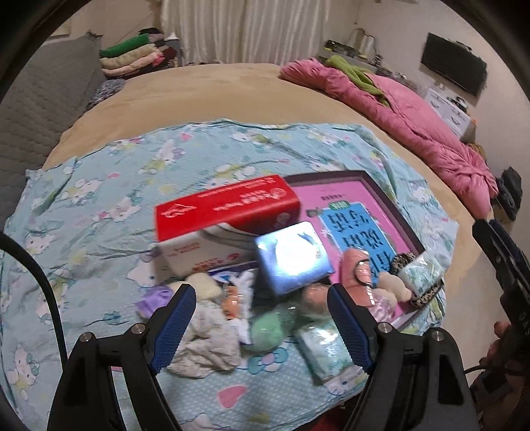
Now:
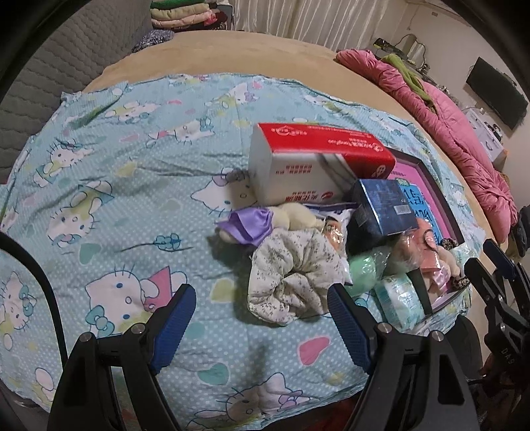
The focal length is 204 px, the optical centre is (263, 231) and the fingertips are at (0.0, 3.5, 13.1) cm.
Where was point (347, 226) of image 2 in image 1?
[253, 285]
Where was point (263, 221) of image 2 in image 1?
[165, 300]
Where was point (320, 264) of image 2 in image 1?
[211, 333]
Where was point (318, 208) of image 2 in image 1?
[229, 269]
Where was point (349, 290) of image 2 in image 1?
[252, 348]
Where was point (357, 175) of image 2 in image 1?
[256, 233]
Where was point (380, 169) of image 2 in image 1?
[282, 218]
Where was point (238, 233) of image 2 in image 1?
[148, 312]
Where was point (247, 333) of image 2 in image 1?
[174, 384]
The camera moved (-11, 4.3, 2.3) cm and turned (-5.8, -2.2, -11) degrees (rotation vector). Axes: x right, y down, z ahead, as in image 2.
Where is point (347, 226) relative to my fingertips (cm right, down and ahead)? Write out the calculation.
Same point in image 1: (253, 285)
Lens distortion: small
With the camera's turn undone = (253, 285) rotated by (5.8, 2.2, 11) degrees = (253, 261)
Shift in x = 253 − 347 = -94 px
Pixels from centre = 253 − 263 = -10 px
Depth = (focal length × move right − pixels from centre × move ahead) / shift = (204 × (-11) − (-10) × 2.3) / (-94) = (-2244 − (-23)) / (-94) = -2221 / (-94) = 23.6 cm
Right of the camera ≈ 10.5 cm
Down from the camera ≈ -0.7 cm
Offset = (right, down, depth) − fingertips = (10.5, -0.7, 23.6) − (0.0, 3.5, 13.1) = (10.5, -4.2, 10.5) cm
Between the fingers? no
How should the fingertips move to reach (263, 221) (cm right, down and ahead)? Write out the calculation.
Same point in image 1: (165, 300)
Lens distortion: too large to triangulate
Depth ≈ 18.5 cm
Right of the camera = (x − centre x) × depth / focal length = (263 − 263) × 18.5 / 204 = 0.0 cm
Down from the camera = (y − centre y) × depth / focal length = (221 − 231) × 18.5 / 204 = -0.9 cm
Offset = (right, down, depth) − fingertips = (0.0, -0.9, 18.5) − (0.0, 3.5, 13.1) = (0.0, -4.4, 5.4) cm
Between the fingers? no
